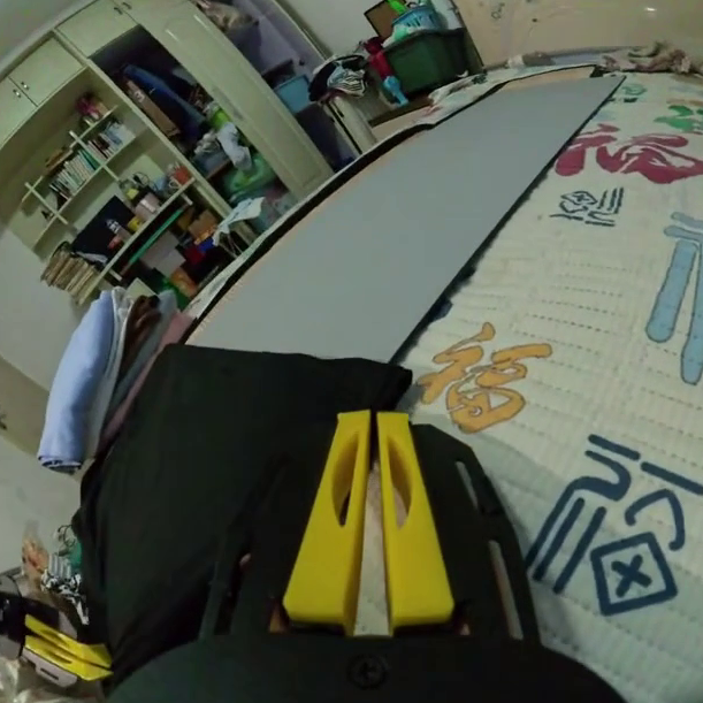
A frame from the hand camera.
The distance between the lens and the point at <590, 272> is 0.23 m.
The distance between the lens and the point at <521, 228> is 0.32 m.
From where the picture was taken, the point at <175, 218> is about 2.98 m away.
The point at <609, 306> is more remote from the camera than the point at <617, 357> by 0.03 m.
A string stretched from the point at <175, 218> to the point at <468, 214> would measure 3.46 m.
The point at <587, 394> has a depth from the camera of 0.17 m.
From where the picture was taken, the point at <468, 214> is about 0.38 m away.
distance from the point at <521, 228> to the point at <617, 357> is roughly 0.20 m
